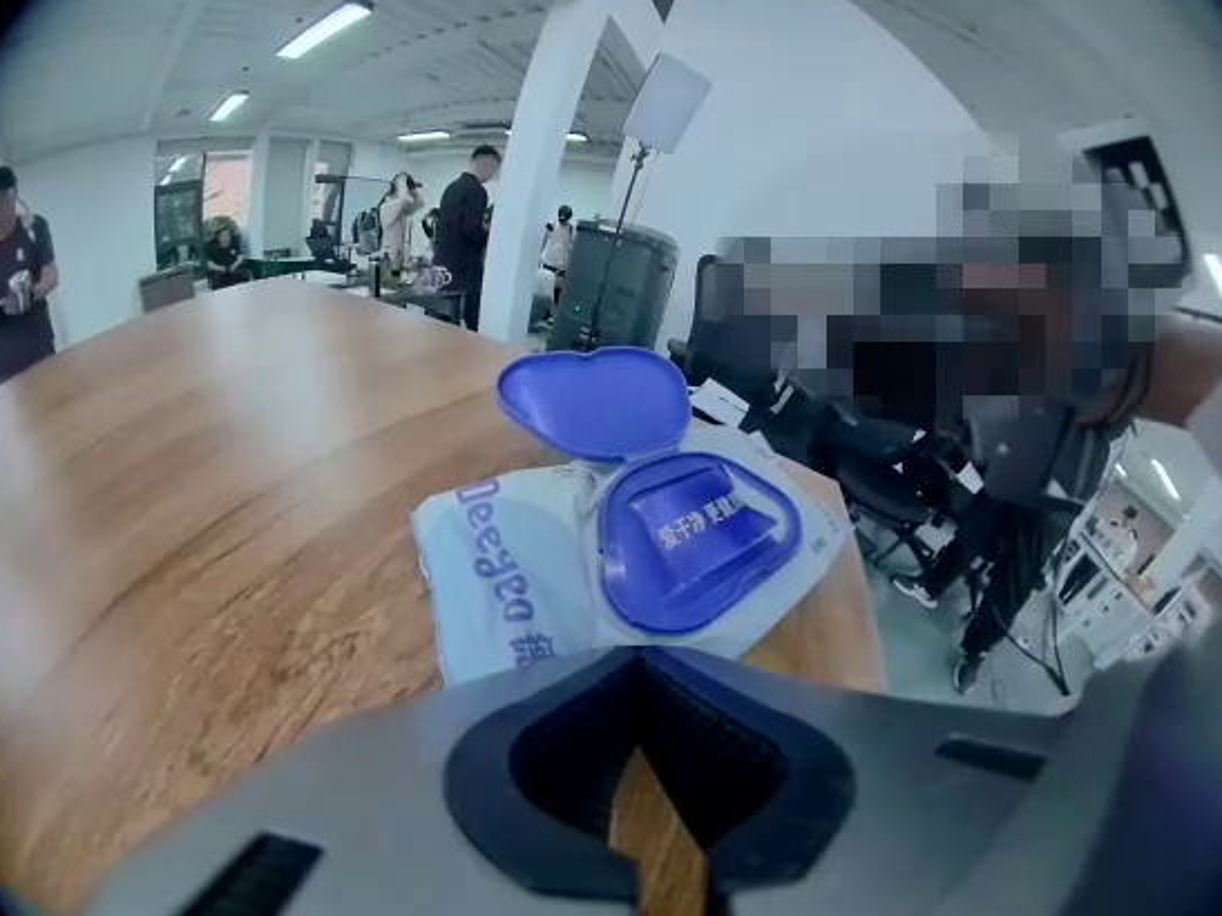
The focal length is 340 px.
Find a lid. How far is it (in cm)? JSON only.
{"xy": [593, 396], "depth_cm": 18.8}
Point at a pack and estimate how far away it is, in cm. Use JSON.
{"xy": [499, 588], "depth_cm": 10.9}
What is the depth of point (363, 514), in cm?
13.1
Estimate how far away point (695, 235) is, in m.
2.041
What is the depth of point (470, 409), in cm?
22.7
